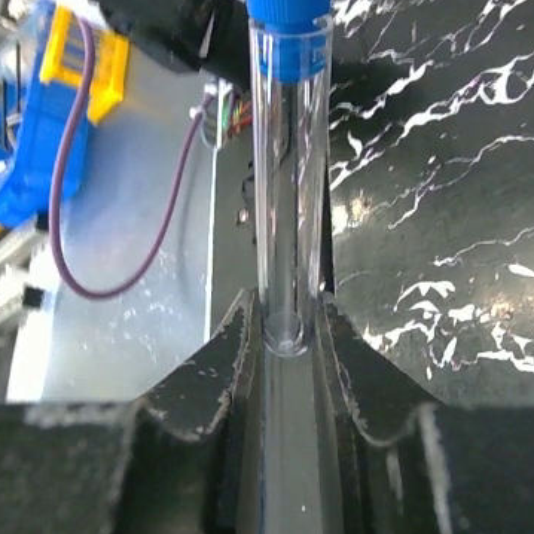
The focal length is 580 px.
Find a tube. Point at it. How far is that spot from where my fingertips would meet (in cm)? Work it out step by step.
Where the fingertips would meet: at (289, 302), depth ~ 14.9 cm
Tube: at (292, 27), depth ~ 8.5 cm
Ahead = object depth - fingertip depth = 8.5 - 14.9 = -6.4 cm
Right of the fingertips ~ 0.1 cm
Down from the fingertips ~ -4.8 cm
Straight-line distance = sqrt(ahead**2 + right**2 + down**2) = sqrt((-6.4)**2 + 0.1**2 + (-4.8)**2) = 8.0 cm
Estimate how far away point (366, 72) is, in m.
0.405
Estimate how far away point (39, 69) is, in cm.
74.4
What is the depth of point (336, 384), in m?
0.087
